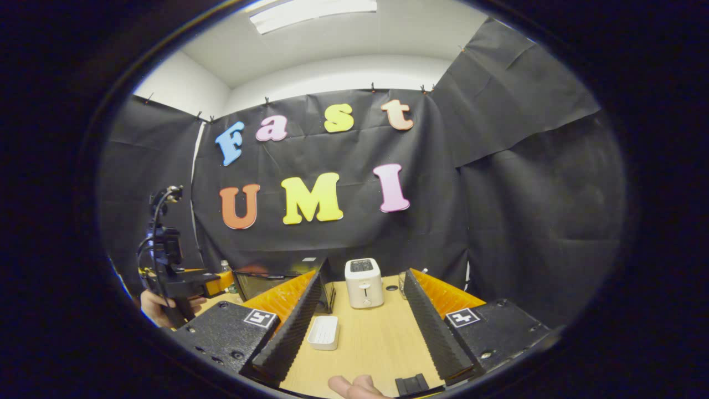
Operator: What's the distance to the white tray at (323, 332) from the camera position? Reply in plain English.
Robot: The white tray at (323, 332) has a depth from the camera of 348 mm.
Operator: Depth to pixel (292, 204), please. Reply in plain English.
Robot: Pixel (292, 204) appears at a camera distance of 986 mm.
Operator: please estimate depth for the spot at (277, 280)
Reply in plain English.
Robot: The z-distance from the camera to the spot at (277, 280) is 480 mm.
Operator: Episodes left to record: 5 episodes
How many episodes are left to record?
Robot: 5 episodes
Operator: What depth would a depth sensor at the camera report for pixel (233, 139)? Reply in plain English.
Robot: By my estimate, pixel (233, 139) is 957 mm from the camera.
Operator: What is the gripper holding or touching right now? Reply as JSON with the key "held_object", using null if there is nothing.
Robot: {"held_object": null}
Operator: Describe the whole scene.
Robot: A gripper with two dark ridged jaws is open over a light wooden table with several items on it, including a white appliance and a small white box-like object. Behind the table, dark cloth is hung up as a backdrop with large colourful letters on it. Part of a hand shows at the bottom, and another hand is at the left beside a dark device.
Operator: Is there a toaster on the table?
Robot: Yes, there is.
